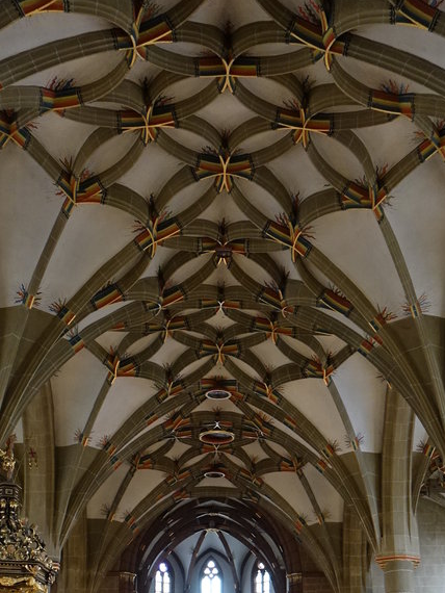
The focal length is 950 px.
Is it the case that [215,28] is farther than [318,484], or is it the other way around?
[318,484]

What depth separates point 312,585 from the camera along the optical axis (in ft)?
94.4

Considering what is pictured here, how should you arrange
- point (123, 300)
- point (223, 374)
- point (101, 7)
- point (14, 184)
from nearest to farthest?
point (101, 7)
point (14, 184)
point (123, 300)
point (223, 374)

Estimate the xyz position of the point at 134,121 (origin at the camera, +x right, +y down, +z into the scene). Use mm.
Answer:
(-1277, -2521, 14171)

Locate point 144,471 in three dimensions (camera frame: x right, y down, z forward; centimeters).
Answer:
(-231, 514, 2743)

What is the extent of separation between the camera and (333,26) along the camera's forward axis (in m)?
12.0

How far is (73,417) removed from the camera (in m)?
20.4

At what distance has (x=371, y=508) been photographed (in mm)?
19761

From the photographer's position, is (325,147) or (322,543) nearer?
(325,147)

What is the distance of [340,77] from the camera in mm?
12972

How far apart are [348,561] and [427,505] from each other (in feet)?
9.92

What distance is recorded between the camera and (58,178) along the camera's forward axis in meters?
14.5

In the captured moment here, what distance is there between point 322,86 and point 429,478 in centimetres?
1381

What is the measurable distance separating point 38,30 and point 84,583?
58.2 ft

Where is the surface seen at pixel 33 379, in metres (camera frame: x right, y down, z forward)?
(-2.98, 1.31, 14.90)

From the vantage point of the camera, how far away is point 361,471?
20081mm

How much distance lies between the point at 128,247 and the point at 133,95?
3.18 m

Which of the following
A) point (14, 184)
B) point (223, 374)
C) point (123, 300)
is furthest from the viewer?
point (223, 374)

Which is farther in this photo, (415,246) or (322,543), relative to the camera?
(322,543)

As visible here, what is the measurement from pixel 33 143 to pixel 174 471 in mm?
15752

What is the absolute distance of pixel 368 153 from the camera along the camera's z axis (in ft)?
47.2

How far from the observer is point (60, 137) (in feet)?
46.9

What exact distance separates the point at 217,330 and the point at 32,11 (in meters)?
11.3
